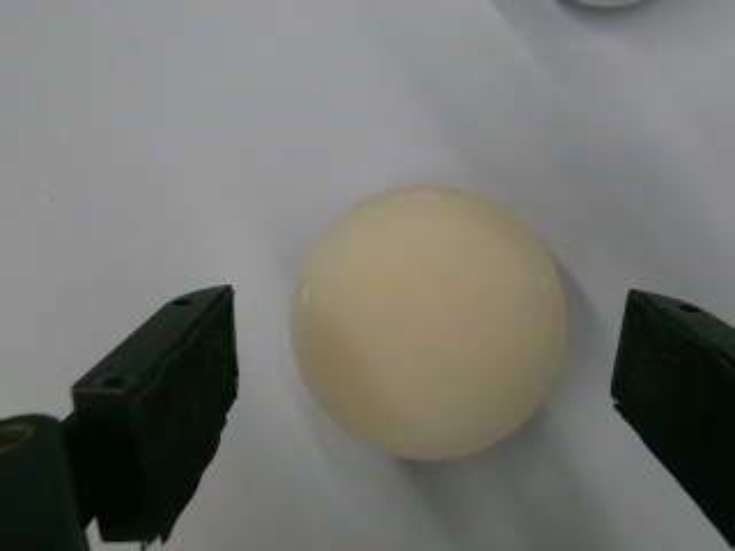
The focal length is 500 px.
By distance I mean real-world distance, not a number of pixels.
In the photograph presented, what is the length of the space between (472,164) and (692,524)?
115 millimetres

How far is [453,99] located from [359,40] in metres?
0.037

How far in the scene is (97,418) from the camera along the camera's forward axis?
63mm

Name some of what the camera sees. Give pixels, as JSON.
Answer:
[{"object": "round soap", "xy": [426, 320]}]

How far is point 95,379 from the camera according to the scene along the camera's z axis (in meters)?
0.064

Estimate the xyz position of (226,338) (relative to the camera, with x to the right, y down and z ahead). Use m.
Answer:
(-0.025, 0.011, 0.091)

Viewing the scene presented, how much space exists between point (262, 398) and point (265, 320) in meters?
0.023

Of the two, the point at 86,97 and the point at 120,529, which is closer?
the point at 120,529

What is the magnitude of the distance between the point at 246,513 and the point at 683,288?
5.48 inches

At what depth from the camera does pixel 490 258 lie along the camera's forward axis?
13.1cm

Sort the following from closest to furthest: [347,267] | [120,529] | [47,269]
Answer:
[120,529] → [347,267] → [47,269]

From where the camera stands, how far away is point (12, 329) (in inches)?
6.27

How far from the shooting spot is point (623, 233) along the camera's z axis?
142 millimetres

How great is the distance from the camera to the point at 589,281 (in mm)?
141

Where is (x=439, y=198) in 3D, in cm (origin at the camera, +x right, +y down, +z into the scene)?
(2.0, -2.2, 13.9)

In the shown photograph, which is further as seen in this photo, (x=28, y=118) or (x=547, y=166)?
(x=28, y=118)

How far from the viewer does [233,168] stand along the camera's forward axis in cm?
15.8

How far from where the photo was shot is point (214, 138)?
0.525ft
